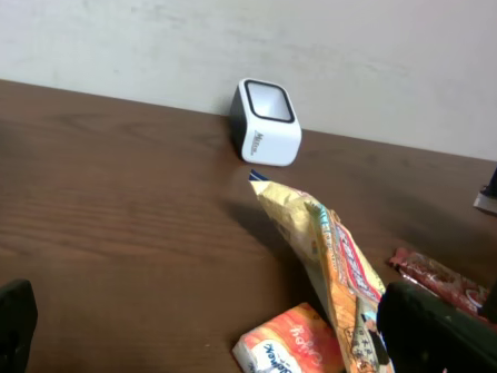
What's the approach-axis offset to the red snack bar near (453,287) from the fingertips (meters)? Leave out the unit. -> 0.222
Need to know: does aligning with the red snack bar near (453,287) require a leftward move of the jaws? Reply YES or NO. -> NO
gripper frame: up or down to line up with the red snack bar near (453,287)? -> down
